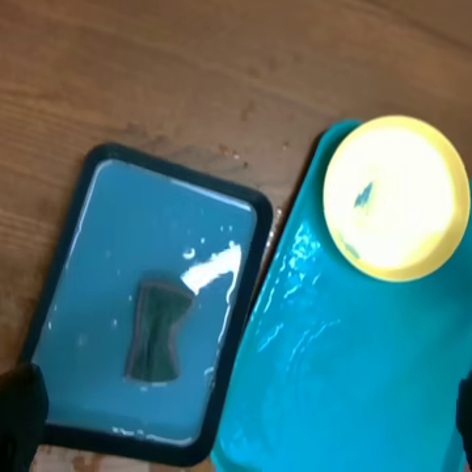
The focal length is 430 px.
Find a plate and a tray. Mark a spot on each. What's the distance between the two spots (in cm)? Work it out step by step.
Plate: pixel (396, 197), depth ~ 50.4 cm
Tray: pixel (383, 380), depth ~ 48.8 cm
Difference in the image plane ~ 21.3 cm
Depth difference = 50.4 - 48.8 = 1.6 cm
Total distance = sqrt(difference in the image plane**2 + depth difference**2) = sqrt(21.3**2 + 1.6**2) = 21.4 cm
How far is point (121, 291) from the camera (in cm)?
41.8
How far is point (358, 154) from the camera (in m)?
0.488
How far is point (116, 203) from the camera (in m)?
0.423
